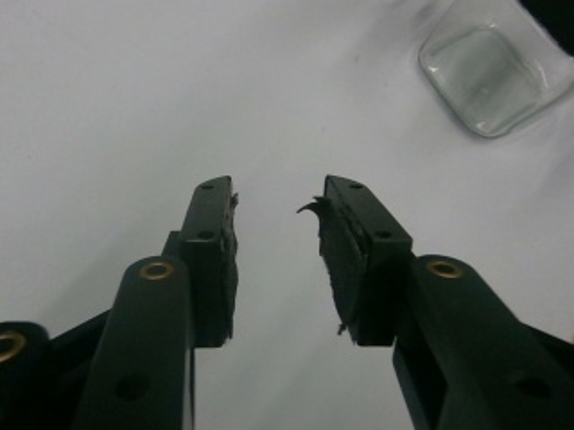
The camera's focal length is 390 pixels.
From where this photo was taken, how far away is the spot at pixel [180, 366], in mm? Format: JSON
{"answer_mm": 54}
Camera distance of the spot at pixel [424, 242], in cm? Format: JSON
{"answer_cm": 20.7}
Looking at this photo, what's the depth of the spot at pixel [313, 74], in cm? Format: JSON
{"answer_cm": 22.8}
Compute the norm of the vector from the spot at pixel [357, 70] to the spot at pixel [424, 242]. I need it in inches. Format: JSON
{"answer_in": 4.2}
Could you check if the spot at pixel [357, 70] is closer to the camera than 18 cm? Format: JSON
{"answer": false}
